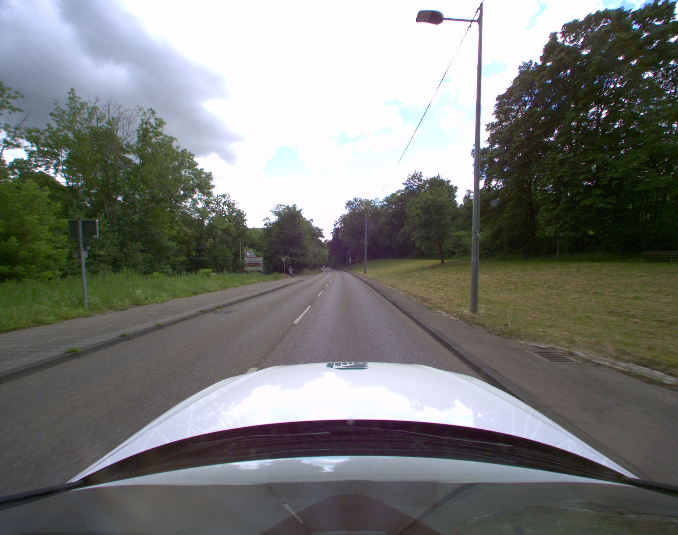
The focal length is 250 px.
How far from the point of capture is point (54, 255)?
17.3 metres

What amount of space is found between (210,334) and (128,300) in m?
5.72

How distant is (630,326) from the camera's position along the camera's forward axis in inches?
191

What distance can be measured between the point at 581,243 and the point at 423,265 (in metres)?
14.2

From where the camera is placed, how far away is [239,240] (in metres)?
60.7

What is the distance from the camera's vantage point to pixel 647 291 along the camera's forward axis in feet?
24.2

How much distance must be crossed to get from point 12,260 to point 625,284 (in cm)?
3292

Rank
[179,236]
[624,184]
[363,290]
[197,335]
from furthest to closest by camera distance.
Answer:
[179,236], [624,184], [363,290], [197,335]

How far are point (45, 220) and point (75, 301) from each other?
1703 centimetres

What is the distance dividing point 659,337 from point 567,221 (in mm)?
18007

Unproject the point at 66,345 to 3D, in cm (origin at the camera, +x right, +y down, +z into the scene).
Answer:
(-513, 146, 470)

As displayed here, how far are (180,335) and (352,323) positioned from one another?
4107mm

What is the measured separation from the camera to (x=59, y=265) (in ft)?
59.8

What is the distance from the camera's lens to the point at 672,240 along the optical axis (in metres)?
16.6

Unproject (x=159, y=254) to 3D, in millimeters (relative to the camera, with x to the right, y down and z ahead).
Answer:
(-23380, -1409, 32175)

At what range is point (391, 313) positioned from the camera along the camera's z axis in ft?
26.5

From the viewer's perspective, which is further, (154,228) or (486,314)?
(154,228)

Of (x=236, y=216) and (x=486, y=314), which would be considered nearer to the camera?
(x=486, y=314)

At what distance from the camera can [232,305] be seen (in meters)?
10.4

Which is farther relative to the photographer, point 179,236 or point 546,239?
point 179,236

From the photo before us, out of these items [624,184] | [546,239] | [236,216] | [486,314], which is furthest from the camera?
[236,216]

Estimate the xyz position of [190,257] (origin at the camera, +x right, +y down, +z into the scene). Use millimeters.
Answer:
(-29677, -1570, 49260)

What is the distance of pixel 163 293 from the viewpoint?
11095mm
